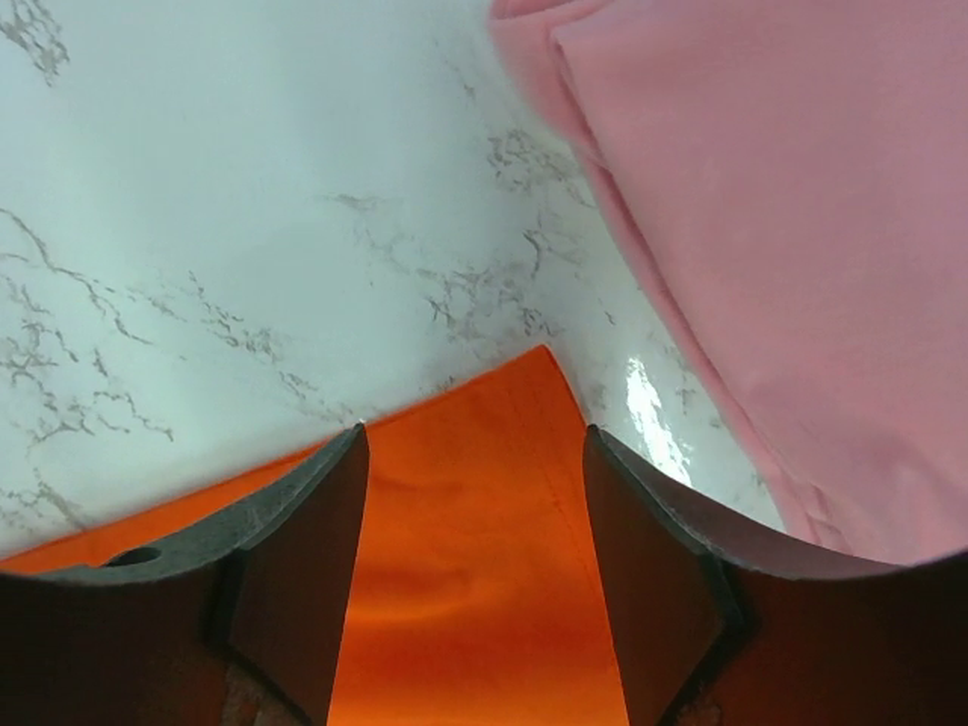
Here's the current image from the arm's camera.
In the direction the gripper is pointing, how far off is the pink t-shirt at 772,147, in inches?

2.2 inches.

How much space is there between your fingertips and the orange cloth at 478,623, in inches?

3.1 inches.

How far do the fingertips need to slide left or right to match up with the pink t-shirt at 772,147, in inches?

3.0 inches to the right.

